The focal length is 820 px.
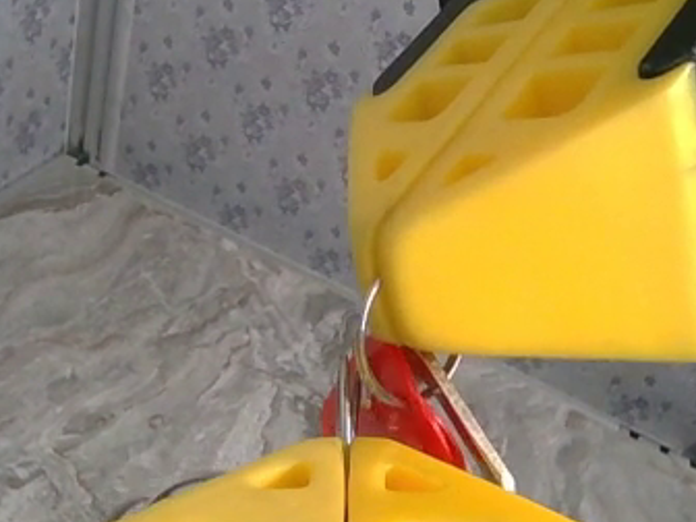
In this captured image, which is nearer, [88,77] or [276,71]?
[276,71]

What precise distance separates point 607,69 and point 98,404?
606 mm

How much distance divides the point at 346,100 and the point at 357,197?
705 mm

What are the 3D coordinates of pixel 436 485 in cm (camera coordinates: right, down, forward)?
(0.8, 2.2, 8.1)

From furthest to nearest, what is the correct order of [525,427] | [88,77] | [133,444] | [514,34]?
[88,77] > [525,427] > [133,444] > [514,34]

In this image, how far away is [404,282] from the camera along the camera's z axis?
9.0cm

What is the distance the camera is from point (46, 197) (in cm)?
80.8

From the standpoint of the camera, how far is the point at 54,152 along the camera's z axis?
0.888 meters

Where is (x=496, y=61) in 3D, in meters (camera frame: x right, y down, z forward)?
(0.020, -0.026, 0.106)

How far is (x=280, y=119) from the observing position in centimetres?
82.6

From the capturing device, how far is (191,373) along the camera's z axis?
0.687 metres

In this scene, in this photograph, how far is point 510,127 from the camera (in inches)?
3.62

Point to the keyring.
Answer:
(369, 330)

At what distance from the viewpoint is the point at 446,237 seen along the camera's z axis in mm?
88

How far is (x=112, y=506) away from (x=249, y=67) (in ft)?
1.431

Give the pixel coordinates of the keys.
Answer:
(390, 398)

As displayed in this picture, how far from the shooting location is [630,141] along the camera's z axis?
0.085 m

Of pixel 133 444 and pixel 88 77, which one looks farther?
pixel 88 77

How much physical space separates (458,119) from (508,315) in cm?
2.5
